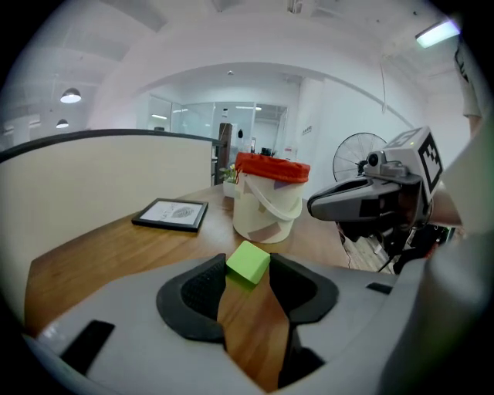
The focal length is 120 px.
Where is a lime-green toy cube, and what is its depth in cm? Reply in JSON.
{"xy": [249, 265], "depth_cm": 8.7}
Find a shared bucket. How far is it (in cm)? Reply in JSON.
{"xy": [266, 206], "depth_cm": 23.5}
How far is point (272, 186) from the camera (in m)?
0.219
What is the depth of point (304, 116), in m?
1.950
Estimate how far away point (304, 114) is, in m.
1.937
